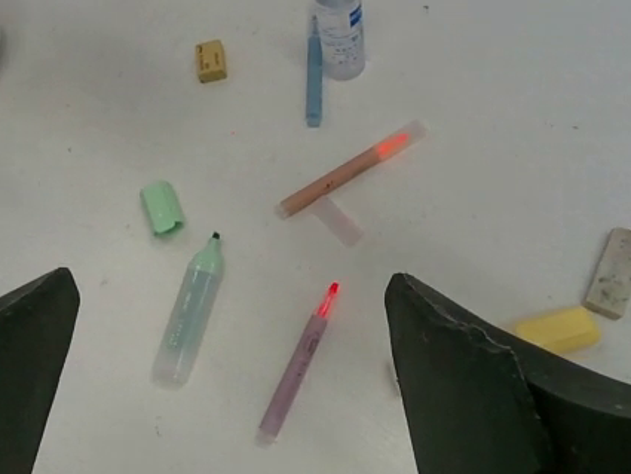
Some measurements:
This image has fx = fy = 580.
- pixel [236, 278] camera depth: 15.5 in
- pixel [260, 286] depth value: 15.3 in
- pixel [224, 324]–pixel [523, 231] distance: 7.9 in
- depth of pixel [169, 265]: 15.8 in
